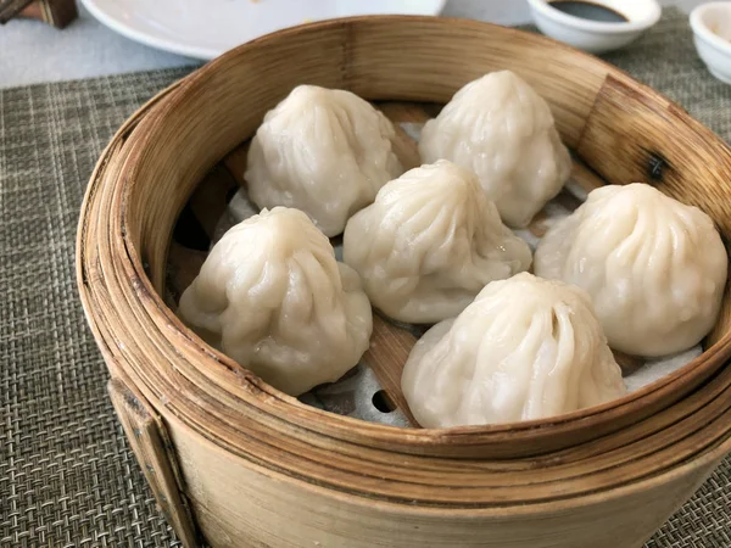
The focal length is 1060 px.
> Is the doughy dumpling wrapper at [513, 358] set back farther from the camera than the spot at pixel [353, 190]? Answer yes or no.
no
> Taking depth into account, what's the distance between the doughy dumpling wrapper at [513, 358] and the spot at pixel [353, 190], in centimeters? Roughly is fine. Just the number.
8
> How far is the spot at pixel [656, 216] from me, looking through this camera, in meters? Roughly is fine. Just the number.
0.27
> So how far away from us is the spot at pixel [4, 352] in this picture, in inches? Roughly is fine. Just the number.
12
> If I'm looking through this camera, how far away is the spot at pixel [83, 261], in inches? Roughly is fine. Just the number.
10
